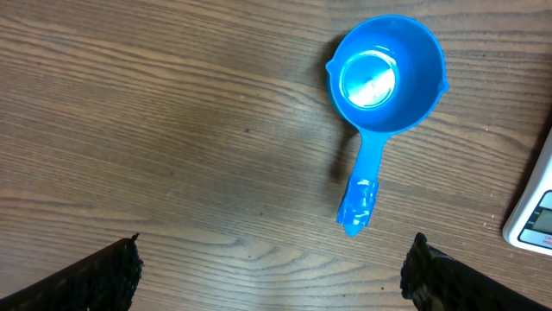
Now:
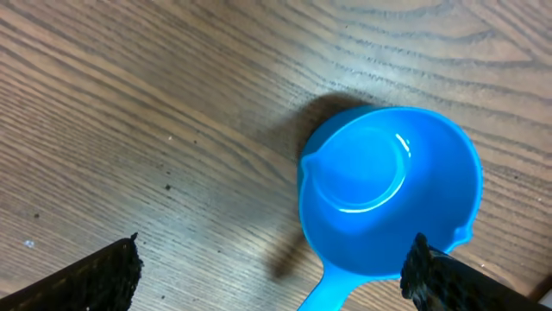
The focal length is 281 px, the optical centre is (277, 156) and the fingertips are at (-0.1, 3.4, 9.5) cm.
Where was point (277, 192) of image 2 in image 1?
[318, 113]
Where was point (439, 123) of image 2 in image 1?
[400, 22]
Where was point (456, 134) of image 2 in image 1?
[414, 25]
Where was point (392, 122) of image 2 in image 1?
[371, 36]
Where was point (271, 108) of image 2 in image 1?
[299, 58]
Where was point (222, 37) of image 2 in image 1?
[259, 24]
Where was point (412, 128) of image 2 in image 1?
[386, 36]
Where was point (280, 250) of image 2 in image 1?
[332, 155]
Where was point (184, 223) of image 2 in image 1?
[263, 153]
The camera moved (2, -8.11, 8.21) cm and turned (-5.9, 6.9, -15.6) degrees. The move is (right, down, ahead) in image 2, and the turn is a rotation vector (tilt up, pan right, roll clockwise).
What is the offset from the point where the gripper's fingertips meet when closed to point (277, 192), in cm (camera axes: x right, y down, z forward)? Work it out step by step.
Same point in image 1: (318, 113)
Lens distortion: small
Without the rotation = (318, 113) rotated by (5.9, -6.9, 15.6) degrees = (299, 92)
Shift in y = 92 - 192 = -100 px
Pixels from centre = 92 - 156 = -64 px
Depth = (focal length * move down - pixels from centre * move ahead) / shift = (281 * (-8.11) - (-64) * 8.21) / (-100) = (-2278.91 - (-525.44)) / (-100) = -1753.47 / (-100) = 17.5 cm
Right of the camera = (x - centre x) * depth / focal length = (277 - 277) * 17.5 / 281 = 0.0 cm
Down from the camera = (y - centre y) * depth / focal length = (192 - 156) * 17.5 / 281 = 2.2 cm
Offset = (right, down, depth) - fingertips = (0.0, 2.2, 17.5) - (-0.1, 3.4, 9.5) = (0.1, -1.2, 8.0) cm
Between the fingers? no
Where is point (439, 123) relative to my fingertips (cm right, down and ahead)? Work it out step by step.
Same point in image 1: (400, 22)
Lens distortion: small
Without the rotation = (400, 22) rotated by (5.9, -6.9, 15.6) degrees = (401, 27)
Shift in y = 27 - 123 = -96 px
Pixels from centre = 27 - 156 = -129 px
Depth = (focal length * move down - pixels from centre * move ahead) / shift = (281 * (-8.11) - (-129) * 8.21) / (-96) = (-2278.91 - (-1059.09)) / (-96) = -1219.82 / (-96) = 12.7 cm
Right of the camera = (x - centre x) * depth / focal length = (439 - 277) * 12.7 / 281 = 7.3 cm
Down from the camera = (y - centre y) * depth / focal length = (123 - 156) * 12.7 / 281 = -1.5 cm
Offset = (right, down, depth) - fingertips = (7.3, -1.5, 12.7) - (-0.1, 3.4, 9.5) = (7.4, -4.9, 3.2) cm
Between the fingers? no
